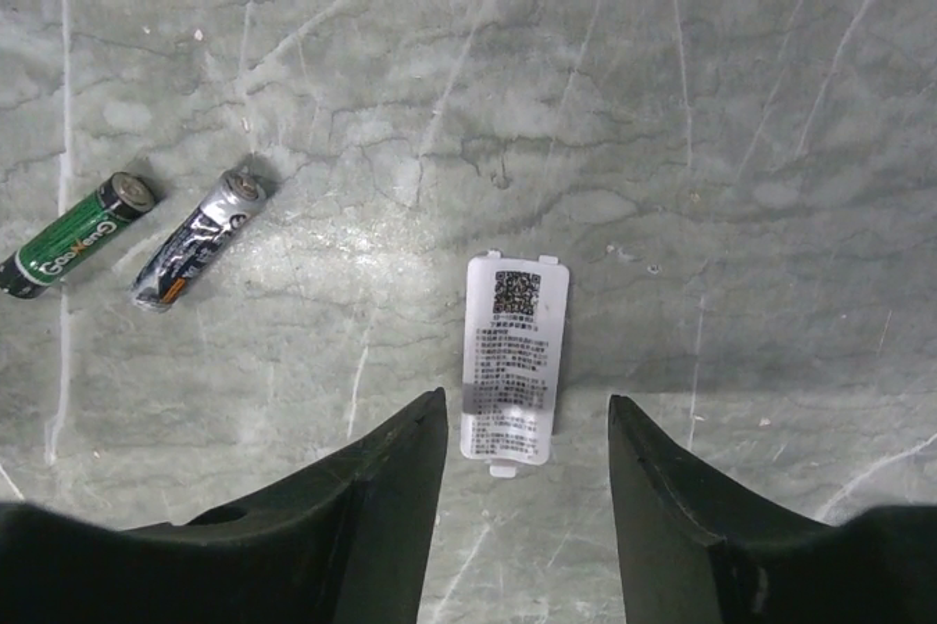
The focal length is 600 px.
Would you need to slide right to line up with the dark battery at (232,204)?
No.
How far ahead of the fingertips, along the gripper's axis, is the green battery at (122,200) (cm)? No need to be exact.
2 cm.
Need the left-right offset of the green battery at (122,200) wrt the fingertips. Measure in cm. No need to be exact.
9 cm left.
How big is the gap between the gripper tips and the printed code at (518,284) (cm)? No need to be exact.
3 cm.
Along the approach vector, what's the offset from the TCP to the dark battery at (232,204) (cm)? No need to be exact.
2 cm.
